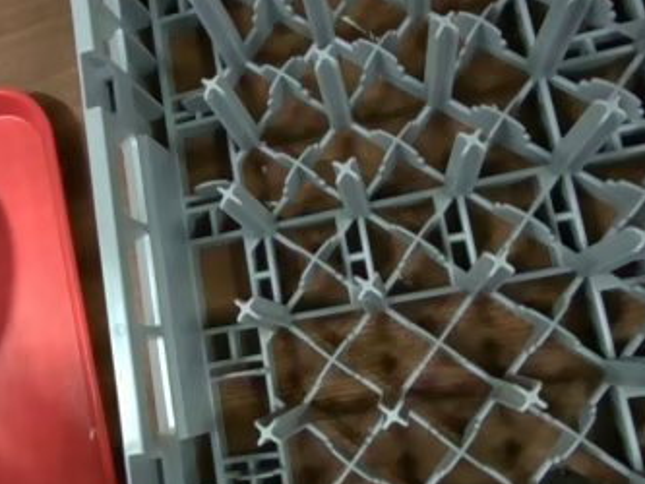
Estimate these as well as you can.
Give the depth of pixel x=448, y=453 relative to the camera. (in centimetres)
Approximately 32.6 centimeters
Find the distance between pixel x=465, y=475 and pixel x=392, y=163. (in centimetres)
Approximately 16.5 centimeters
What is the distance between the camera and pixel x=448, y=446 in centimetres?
Approximately 32.8 centimeters
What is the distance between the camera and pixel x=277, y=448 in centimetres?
Approximately 33.9 centimeters
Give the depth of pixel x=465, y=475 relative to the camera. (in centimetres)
Approximately 32.6 centimeters
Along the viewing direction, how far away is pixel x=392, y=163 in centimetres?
Approximately 34.6 centimeters
